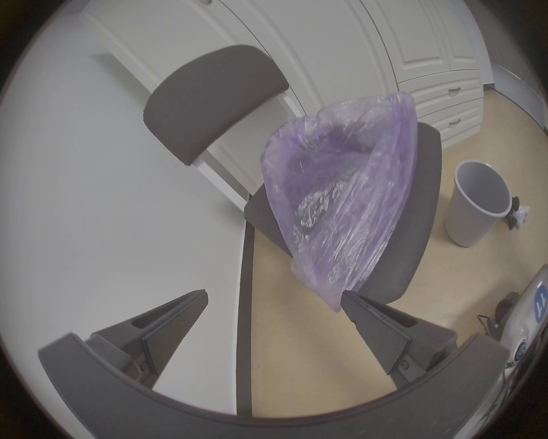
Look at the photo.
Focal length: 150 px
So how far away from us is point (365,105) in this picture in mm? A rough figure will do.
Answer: 242
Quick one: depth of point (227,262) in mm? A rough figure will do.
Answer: 702
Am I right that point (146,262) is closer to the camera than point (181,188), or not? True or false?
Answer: True.
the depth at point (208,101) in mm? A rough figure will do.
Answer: 258
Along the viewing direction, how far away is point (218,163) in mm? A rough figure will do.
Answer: 587
